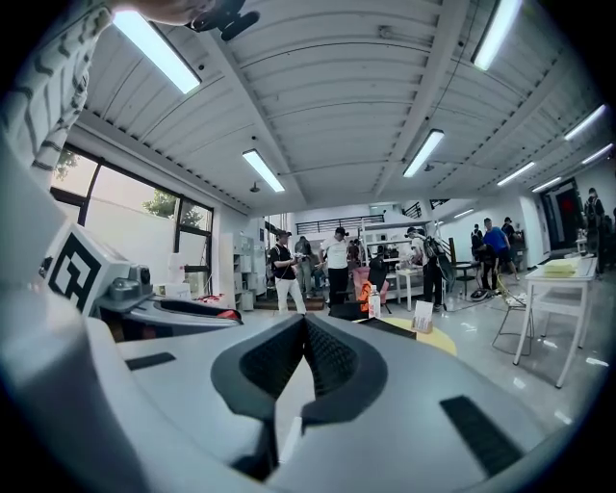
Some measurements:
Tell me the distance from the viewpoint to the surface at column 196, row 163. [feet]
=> approx. 6.6 ft
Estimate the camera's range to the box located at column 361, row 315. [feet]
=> approx. 4.7 ft
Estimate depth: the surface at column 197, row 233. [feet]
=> approx. 9.4 ft
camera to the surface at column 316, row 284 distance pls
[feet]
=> approx. 12.4 ft
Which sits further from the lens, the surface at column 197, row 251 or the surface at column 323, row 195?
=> the surface at column 323, row 195
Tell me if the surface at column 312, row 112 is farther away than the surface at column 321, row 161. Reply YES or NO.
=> NO
